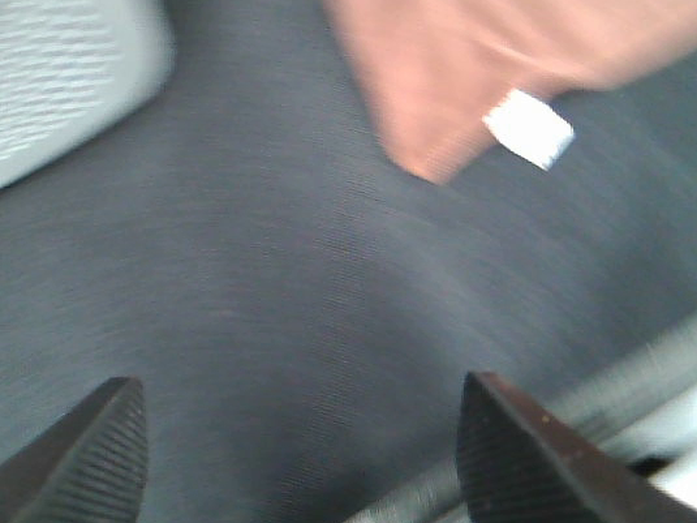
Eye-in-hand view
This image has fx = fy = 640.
- tool-frame up/down offset to the brown towel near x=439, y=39: 5.5 cm up
- axial distance tip to the brown towel: 27.2 cm
- L/R of the brown towel w.r.t. gripper: right
- Vertical TCP aim correction toward the small white tag (wrist cam): up
- L/R of the small white tag w.r.t. gripper: right
